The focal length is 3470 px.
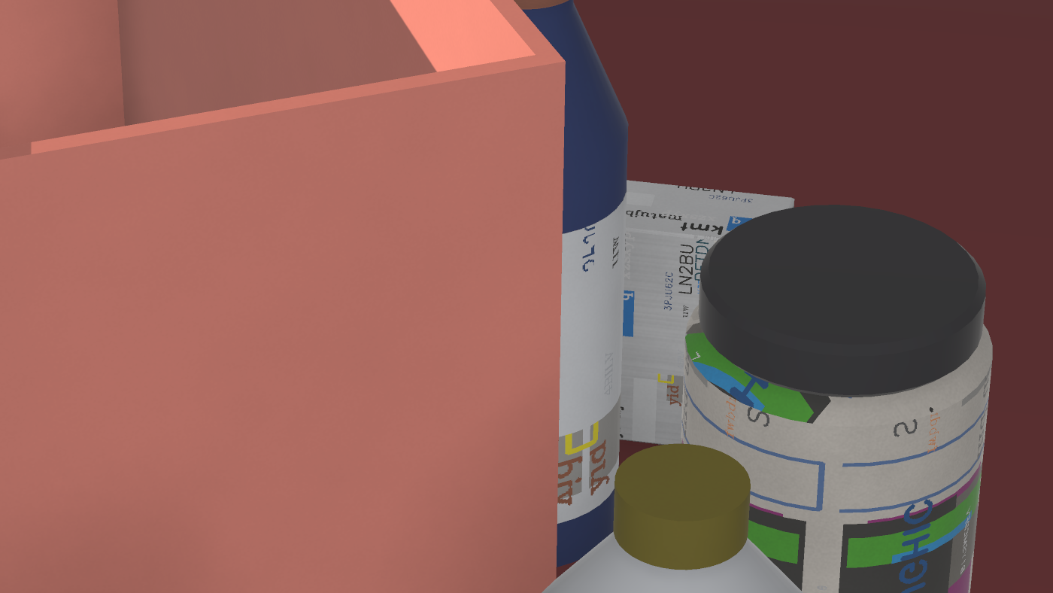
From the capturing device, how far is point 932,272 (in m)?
0.852

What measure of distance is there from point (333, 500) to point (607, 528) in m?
0.198

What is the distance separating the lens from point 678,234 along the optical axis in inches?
38.75

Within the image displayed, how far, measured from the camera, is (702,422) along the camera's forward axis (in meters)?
0.854

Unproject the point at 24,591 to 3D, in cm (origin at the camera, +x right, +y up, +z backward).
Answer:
(-11.2, -6.6, -77.5)

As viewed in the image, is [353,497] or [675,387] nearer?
[353,497]

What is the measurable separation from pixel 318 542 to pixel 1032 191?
0.425 m

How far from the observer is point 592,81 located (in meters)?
0.908

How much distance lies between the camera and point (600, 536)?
97.7 cm

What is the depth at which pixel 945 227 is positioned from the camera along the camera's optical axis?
113.2 centimetres

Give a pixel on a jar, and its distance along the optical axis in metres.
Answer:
[846,393], 0.828 metres

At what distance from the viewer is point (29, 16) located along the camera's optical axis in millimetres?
1128

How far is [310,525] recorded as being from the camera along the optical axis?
2.609 feet

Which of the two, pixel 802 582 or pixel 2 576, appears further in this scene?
pixel 802 582

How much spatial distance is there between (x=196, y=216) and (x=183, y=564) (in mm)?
90

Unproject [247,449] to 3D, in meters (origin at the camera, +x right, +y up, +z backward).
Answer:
(-0.063, -0.034, -0.778)

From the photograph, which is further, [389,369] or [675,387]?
[675,387]

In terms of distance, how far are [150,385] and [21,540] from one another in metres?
0.046
